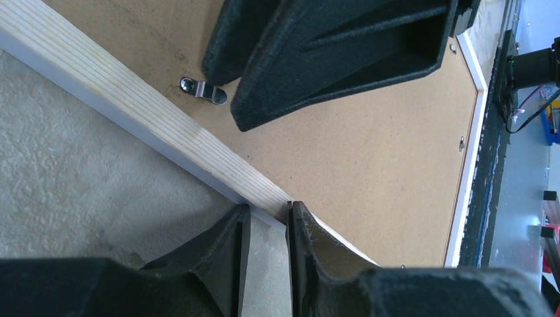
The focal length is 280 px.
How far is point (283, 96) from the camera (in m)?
0.102
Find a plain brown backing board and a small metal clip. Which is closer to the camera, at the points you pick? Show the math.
Plain brown backing board: at (360, 154), depth ≈ 21.1 cm
Small metal clip: at (199, 89), depth ≈ 12.7 cm
Comparison: 12.7 < 21.1
Closer: small metal clip
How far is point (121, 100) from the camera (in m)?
0.100
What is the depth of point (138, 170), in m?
0.120
